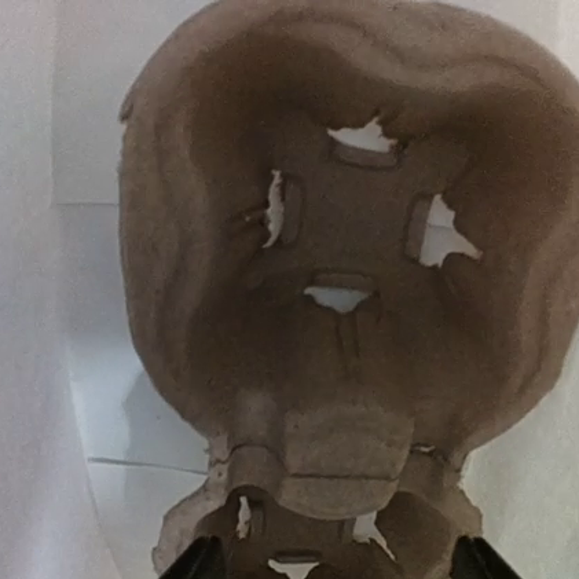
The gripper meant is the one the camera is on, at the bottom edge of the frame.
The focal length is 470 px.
Prompt: vertical offset of the brown cup carrier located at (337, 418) from the tool axis in the gripper's own frame? Give it in cm.
Response: 2.0 up

Prompt: How far ahead of your fingertips is the brown cup carrier, counting only the way the gripper faces? Give it in cm. Number only.
Response: 2.6

